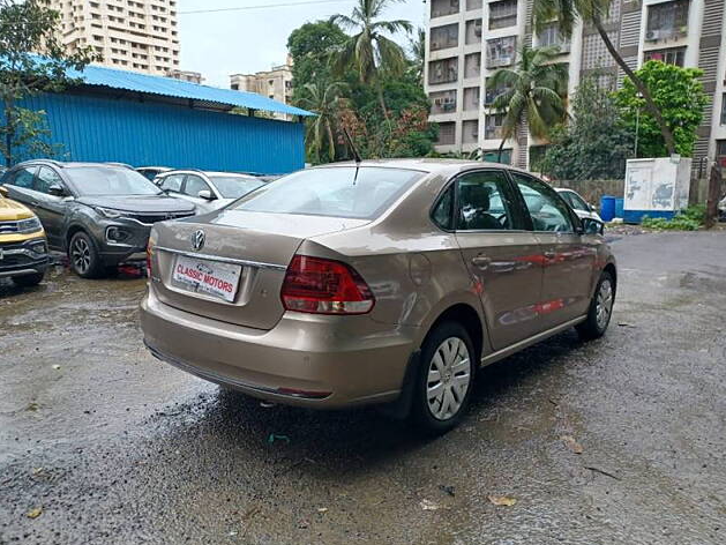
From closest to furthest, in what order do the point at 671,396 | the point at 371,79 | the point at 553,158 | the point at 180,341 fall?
the point at 180,341 → the point at 671,396 → the point at 553,158 → the point at 371,79

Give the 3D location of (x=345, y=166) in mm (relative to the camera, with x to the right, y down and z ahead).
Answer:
(-119, -724, 3891)

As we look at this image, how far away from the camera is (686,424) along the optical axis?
11.5ft

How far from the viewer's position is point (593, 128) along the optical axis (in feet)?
88.8

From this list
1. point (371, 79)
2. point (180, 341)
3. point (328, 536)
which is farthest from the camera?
point (371, 79)

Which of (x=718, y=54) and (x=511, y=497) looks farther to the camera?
(x=718, y=54)

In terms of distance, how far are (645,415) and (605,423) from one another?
336 millimetres

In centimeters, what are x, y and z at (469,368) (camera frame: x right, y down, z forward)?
(64, 58, 344)

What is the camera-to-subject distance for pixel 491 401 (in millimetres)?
3863

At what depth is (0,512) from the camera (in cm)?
252

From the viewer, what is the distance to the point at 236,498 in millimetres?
2649

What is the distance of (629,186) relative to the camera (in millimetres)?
19475

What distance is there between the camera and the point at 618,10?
3570 centimetres

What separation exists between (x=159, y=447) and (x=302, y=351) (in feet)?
3.72

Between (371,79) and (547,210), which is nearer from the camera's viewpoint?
(547,210)

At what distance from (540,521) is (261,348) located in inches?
58.7

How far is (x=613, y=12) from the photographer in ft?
118

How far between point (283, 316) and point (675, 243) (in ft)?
46.1

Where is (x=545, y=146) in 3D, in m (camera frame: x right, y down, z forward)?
(12.40, -8.59, 38.52)

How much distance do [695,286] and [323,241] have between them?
7.49m

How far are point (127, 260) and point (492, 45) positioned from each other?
39682 millimetres

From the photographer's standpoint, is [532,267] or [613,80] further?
[613,80]

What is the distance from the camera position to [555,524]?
247 centimetres
